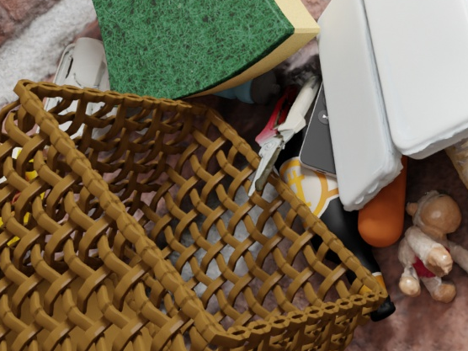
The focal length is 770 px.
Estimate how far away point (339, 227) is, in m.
0.66
